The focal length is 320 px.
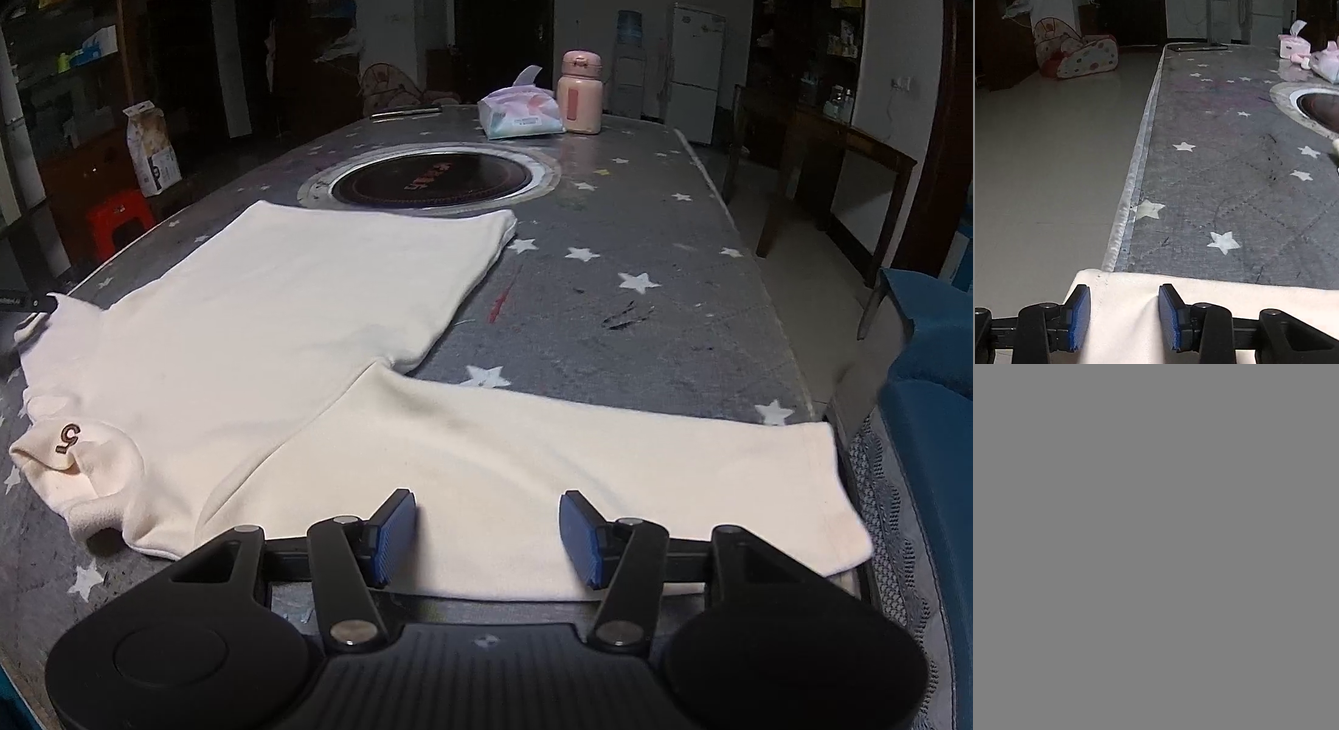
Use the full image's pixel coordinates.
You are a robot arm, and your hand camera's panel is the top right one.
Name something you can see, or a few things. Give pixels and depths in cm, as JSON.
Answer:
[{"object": "table", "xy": [1228, 172], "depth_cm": 28.8}]

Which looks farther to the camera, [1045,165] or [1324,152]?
[1045,165]

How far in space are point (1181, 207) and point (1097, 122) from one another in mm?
1960

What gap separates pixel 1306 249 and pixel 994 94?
358.9 centimetres

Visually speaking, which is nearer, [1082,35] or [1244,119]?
[1244,119]

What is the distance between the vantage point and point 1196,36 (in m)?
4.417

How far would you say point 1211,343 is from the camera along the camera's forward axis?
75 mm

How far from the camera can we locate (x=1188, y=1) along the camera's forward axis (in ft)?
13.608

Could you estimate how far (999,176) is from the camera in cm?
160.2

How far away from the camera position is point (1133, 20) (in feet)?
13.994

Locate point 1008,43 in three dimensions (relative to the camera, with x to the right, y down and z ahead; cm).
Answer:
(-165.3, -165.5, 312.6)

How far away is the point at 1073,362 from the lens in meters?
0.128

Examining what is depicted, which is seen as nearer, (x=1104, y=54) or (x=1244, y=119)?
(x=1244, y=119)

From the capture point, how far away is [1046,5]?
11.162ft

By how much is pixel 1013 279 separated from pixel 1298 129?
3.351 ft

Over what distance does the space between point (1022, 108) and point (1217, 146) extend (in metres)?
2.587

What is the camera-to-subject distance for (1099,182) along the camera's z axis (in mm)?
1505

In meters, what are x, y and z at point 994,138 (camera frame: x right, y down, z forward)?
(-1.150, -0.336, 2.045)
